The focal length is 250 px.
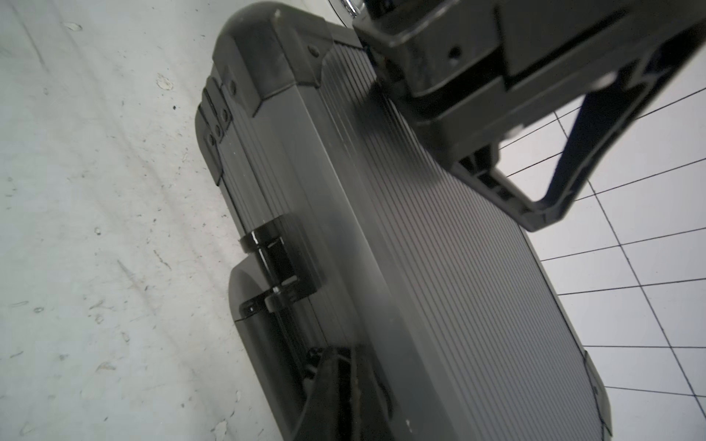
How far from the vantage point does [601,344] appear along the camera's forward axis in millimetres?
385

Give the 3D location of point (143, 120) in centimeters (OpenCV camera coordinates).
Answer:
(-12.3, -5.7, 15.0)

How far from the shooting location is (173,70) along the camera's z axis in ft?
0.563

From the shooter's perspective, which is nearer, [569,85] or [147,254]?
[569,85]

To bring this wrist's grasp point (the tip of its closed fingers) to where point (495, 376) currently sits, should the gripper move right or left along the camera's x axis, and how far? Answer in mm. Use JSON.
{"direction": "right", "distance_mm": 71}

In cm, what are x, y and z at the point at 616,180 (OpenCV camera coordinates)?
(41.0, -5.6, 37.3)

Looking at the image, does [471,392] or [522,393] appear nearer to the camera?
[471,392]

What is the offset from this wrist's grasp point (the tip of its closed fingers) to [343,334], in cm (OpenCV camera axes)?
(-0.1, -0.6, 0.7)

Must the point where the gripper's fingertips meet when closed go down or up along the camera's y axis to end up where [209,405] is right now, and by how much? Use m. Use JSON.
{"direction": "down", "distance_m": 0.039}

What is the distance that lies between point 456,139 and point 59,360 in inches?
6.79

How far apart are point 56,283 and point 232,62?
0.388 feet

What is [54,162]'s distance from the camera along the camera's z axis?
120 mm

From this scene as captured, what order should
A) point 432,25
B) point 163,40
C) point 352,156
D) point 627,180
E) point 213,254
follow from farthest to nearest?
point 627,180
point 163,40
point 213,254
point 352,156
point 432,25

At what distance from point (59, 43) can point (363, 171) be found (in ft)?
0.604

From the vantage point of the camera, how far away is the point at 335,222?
0.304ft

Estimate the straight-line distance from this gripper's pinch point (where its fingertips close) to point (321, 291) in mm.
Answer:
26

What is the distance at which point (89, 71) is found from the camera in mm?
141

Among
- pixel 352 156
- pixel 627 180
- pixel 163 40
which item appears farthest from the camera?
pixel 627 180

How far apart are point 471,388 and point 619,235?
0.450 m

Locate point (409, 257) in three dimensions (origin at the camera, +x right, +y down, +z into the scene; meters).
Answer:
(0.027, 0.015, 0.104)

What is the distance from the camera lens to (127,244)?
0.127 metres

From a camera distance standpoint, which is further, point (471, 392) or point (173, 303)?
point (173, 303)

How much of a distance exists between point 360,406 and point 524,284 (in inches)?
6.70

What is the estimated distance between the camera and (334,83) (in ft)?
0.354

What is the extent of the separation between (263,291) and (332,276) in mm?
41

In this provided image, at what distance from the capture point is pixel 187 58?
0.597ft

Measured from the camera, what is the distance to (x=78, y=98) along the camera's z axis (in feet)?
0.440
